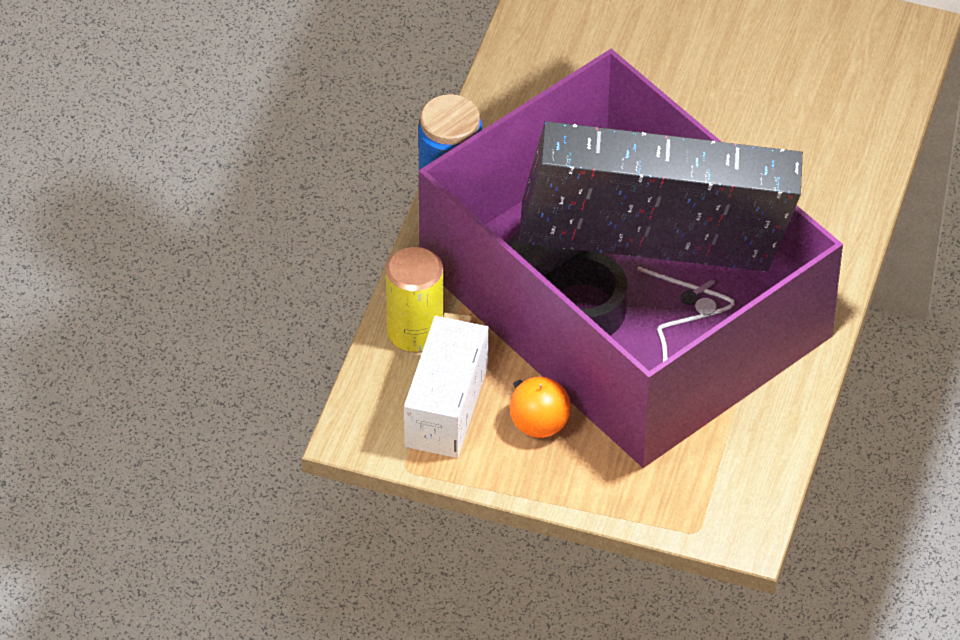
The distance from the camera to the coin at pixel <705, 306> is 4.78 metres.
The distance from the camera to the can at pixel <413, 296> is 4.66 metres.
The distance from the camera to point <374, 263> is 5.63 metres.
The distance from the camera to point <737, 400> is 4.70 metres.
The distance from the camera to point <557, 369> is 4.69 metres.
